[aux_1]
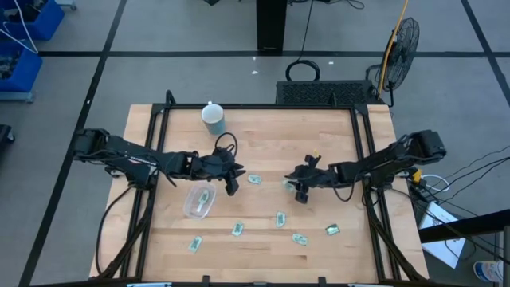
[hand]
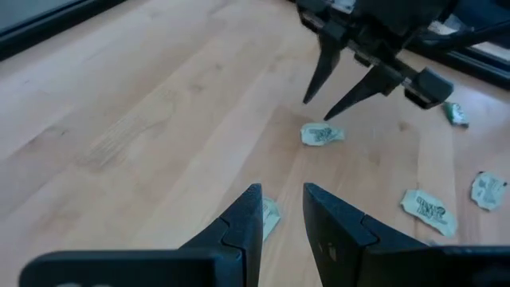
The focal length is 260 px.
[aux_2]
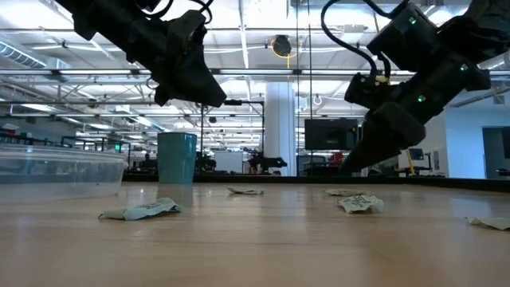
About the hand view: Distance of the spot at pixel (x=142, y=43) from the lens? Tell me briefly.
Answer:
Roughly 34.7 centimetres from the viewpoint.
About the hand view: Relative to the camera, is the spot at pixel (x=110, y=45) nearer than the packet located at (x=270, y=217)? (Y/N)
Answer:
N.
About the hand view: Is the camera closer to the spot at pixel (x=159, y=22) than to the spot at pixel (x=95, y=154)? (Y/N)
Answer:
N.
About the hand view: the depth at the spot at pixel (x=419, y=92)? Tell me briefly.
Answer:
26.1 centimetres from the camera.
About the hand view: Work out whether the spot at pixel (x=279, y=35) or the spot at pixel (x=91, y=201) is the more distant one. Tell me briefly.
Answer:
The spot at pixel (x=279, y=35).
